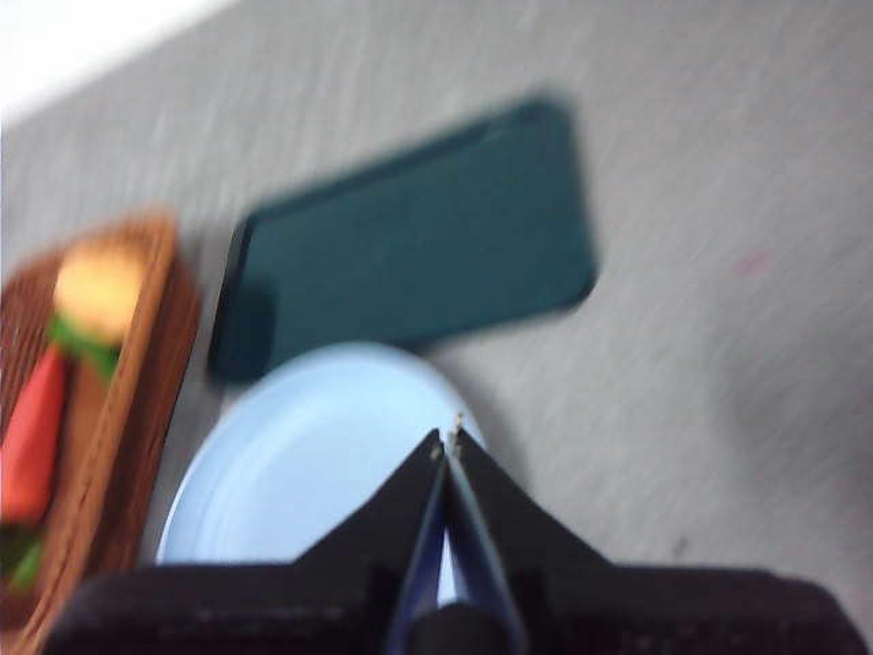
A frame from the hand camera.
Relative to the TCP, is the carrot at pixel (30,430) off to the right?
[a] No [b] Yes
[a] No
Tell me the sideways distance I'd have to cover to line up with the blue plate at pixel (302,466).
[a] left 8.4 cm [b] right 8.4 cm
[a] left 8.4 cm
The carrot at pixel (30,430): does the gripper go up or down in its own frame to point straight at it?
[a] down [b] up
[a] down
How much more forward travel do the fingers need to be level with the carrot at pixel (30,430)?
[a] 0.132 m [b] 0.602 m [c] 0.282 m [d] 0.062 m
[c] 0.282 m
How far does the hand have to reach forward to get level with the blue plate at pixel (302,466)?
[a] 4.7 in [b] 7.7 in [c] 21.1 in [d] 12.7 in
[b] 7.7 in
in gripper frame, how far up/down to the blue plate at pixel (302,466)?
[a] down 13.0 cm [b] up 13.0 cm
[a] down 13.0 cm
